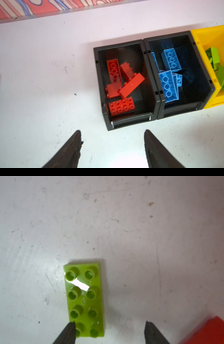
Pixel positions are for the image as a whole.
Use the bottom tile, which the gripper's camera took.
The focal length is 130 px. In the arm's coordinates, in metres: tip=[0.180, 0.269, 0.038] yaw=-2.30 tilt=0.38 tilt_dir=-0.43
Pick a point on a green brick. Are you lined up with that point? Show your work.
Green brick: at (85, 299)
Going straight down, the gripper lands at: (110, 309)
Error right in the image ≈ -0.022 m
Error up in the image ≈ 0.013 m
Image right, in the arm's axes = (cos(yaw), sin(yaw)) = (cos(-2.30), sin(-2.30)) = (-0.666, -0.746)
Image up, in the arm's axes = (-sin(yaw), cos(yaw)) = (0.746, -0.666)
Move = error right * image right + error up * image up = -0.022 * (-0.666, -0.746) + 0.013 * (0.746, -0.666) = (0.024, 0.008) m
Target = tip + move = (0.180, 0.269) + (0.024, 0.008) = (0.204, 0.277) m
Distance to move = sqrt(0.024^2 + 0.008^2) = 0.025 m
Lined up (within 0.02 m)? 0.025 >= 0.02, so no
